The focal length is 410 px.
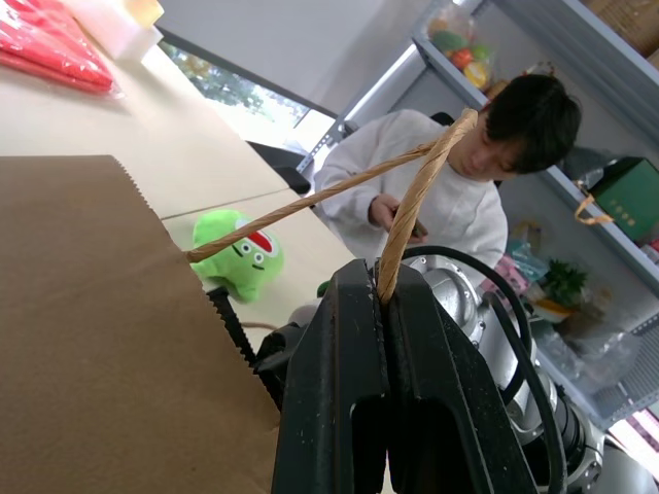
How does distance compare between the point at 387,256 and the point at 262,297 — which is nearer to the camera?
the point at 387,256

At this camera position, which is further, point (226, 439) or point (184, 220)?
point (184, 220)

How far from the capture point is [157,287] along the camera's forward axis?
0.405 feet

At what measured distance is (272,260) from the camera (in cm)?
40.4

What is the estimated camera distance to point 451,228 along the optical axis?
94.5 centimetres

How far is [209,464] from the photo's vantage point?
0.09m

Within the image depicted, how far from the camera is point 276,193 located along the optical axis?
649 millimetres

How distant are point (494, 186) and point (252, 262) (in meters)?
0.75

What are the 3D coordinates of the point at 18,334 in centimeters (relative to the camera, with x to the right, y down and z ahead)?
(-7.6, 2.1, 9.8)

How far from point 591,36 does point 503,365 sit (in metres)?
1.30

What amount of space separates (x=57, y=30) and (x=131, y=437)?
20.32 inches

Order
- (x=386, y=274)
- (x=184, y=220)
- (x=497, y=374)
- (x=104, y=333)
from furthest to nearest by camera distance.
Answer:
(x=184, y=220) > (x=497, y=374) > (x=104, y=333) > (x=386, y=274)

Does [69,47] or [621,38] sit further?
[621,38]

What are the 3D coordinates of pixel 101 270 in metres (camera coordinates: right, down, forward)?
(-0.069, 0.006, 0.122)

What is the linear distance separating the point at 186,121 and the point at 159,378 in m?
0.55

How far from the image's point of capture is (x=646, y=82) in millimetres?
1093

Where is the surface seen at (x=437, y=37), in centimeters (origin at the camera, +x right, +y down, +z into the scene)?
(35.3, -69.6, 131.9)

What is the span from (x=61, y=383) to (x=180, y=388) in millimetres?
27

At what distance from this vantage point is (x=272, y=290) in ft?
1.47

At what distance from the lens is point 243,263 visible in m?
0.38

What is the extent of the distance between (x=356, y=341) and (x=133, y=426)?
6.5 cm

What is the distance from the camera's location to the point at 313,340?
67mm

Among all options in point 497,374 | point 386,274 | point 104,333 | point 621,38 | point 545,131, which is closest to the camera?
point 386,274
